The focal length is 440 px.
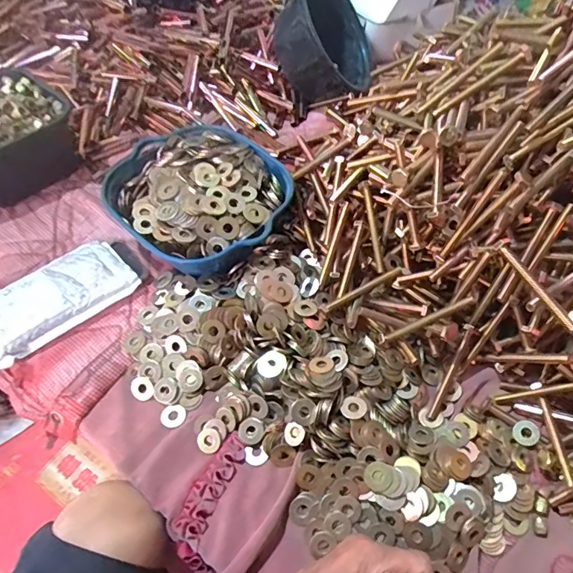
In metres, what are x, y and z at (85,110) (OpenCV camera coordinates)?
(-0.272, -0.237, 0.677)

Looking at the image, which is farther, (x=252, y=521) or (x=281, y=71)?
(x=281, y=71)

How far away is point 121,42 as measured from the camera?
2.435ft

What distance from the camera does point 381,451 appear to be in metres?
0.39

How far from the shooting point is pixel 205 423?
44.7 centimetres

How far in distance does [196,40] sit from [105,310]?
460 millimetres

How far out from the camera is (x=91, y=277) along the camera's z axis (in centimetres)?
52.0

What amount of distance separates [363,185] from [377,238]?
0.06 meters

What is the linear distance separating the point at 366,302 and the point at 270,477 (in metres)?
0.21

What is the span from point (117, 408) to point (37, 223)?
265 millimetres

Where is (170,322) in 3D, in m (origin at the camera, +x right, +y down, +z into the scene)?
(-0.122, 0.041, 0.492)

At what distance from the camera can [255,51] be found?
2.477ft

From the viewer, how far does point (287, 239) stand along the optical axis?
1.823ft

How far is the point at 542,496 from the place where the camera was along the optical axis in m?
0.37

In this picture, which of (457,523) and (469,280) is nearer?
(457,523)

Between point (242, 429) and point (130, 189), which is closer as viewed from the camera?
point (242, 429)

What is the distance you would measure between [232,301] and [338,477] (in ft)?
0.71

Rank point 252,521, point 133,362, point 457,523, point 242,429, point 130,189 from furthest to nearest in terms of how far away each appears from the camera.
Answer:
point 130,189
point 133,362
point 242,429
point 252,521
point 457,523

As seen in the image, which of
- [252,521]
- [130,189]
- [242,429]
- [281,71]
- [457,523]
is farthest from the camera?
[281,71]

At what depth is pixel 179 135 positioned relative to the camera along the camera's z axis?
0.59 meters

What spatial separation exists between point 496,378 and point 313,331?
0.20 metres

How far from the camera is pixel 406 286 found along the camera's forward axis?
0.49 metres

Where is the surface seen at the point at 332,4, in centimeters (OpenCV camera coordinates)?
(7.2, -40.7, 69.0)
